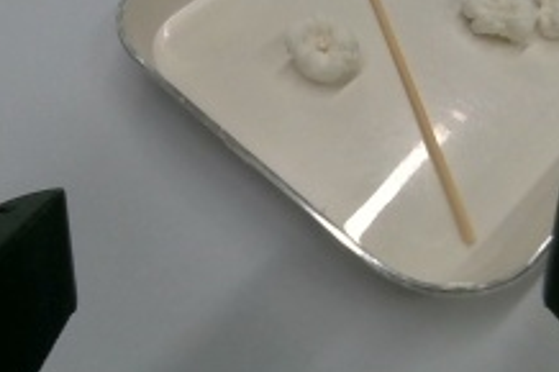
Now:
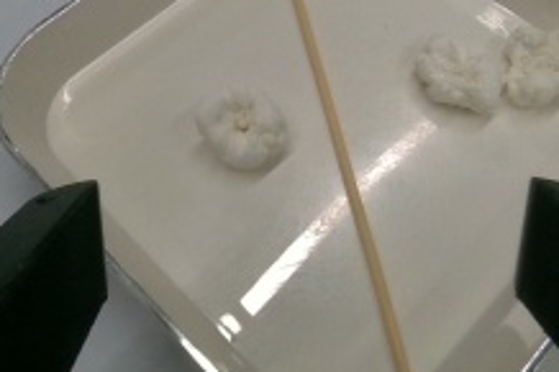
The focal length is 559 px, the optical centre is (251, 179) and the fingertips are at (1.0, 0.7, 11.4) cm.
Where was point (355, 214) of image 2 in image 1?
[419, 117]
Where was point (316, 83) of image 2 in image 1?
[379, 20]
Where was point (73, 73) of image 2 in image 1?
[172, 13]
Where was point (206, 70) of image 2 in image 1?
[285, 11]
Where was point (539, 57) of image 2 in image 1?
out of view
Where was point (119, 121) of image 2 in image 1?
[214, 50]
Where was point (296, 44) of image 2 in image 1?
out of view
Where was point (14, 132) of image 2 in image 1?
[138, 46]
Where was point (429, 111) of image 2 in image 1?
[474, 42]
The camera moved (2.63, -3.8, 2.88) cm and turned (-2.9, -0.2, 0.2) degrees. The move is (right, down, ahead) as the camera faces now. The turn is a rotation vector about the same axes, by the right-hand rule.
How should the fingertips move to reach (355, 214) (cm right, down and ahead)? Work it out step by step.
Match in image 1: (419, 117)
Lens distortion: small
Without the rotation = (419, 117) rotated by (2.9, 0.2, -0.2) degrees = (422, 87)
Disparity in y = 87 - 214 = -127 px
Pixels from centre = 87 - 179 = -92 px
Depth = (focal length * move down - pixels from centre * move ahead) / disparity = (559 * (-3.8) - (-92) * 2.88) / (-127) = (-2124.2 - (-264.96)) / (-127) = -1859.24 / (-127) = 14.6 cm
Right of the camera = (x - centre x) * depth / focal length = (355 - 251) * 14.6 / 559 = 2.7 cm
Down from the camera = (y - centre y) * depth / focal length = (214 - 179) * 14.6 / 559 = 0.9 cm
From the fingertips = (right, down, depth) - fingertips = (2.7, 0.9, 14.6) - (1.0, 0.7, 11.4) = (1.7, 0.2, 3.2) cm
Between the fingers? no
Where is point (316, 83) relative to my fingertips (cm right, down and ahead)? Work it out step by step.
Match in image 1: (379, 20)
Lens distortion: small
Without the rotation = (379, 20) rotated by (2.9, 0.2, -0.2) degrees = (382, -12)
Disparity in y = -12 - 83 = -95 px
Pixels from centre = -12 - 179 = -191 px
Depth = (focal length * move down - pixels from centre * move ahead) / disparity = (559 * (-3.8) - (-191) * 2.88) / (-95) = (-2124.2 - (-550.08)) / (-95) = -1574.12 / (-95) = 16.6 cm
Right of the camera = (x - centre x) * depth / focal length = (316 - 251) * 16.6 / 559 = 1.9 cm
Down from the camera = (y - centre y) * depth / focal length = (83 - 179) * 16.6 / 559 = -2.9 cm
From the fingertips = (right, down, depth) - fingertips = (1.9, -2.9, 16.6) - (1.0, 0.7, 11.4) = (0.9, -3.6, 5.2) cm
Between the fingers? no
